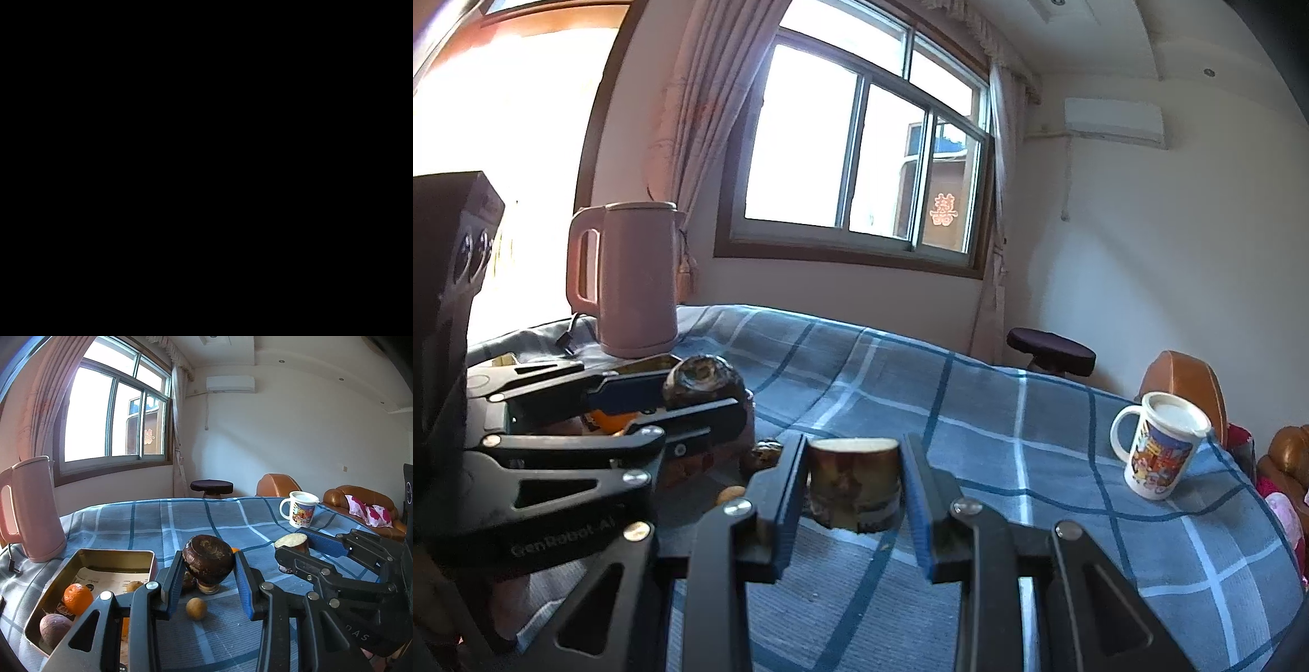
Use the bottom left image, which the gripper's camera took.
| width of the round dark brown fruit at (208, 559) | 0.036 m |
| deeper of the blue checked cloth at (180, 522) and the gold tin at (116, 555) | the blue checked cloth |
